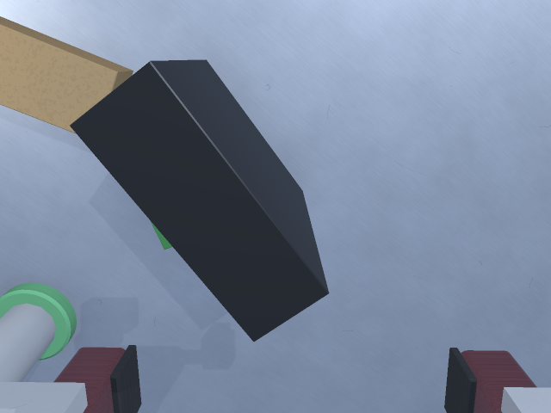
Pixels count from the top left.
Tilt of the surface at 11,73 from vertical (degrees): 90
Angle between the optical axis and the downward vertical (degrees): 17
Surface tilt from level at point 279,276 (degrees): 0
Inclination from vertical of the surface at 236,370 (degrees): 90
